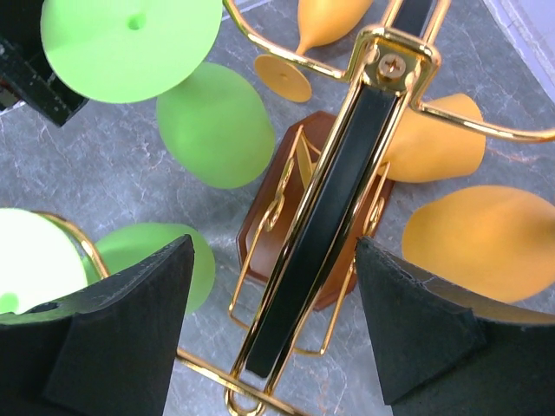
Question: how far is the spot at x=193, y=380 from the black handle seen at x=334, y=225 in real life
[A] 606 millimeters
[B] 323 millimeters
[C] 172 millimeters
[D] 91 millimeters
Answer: B

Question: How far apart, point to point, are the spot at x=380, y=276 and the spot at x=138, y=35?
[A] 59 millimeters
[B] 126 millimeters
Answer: B

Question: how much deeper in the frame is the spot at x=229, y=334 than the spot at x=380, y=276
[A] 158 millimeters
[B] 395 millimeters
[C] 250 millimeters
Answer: C

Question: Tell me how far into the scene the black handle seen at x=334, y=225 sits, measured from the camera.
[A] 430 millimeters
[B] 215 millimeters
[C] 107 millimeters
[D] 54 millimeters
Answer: C

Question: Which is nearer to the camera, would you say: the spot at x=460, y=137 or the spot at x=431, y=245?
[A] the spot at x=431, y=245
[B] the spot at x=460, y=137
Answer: A

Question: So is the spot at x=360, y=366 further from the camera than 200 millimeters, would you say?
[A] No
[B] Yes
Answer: B

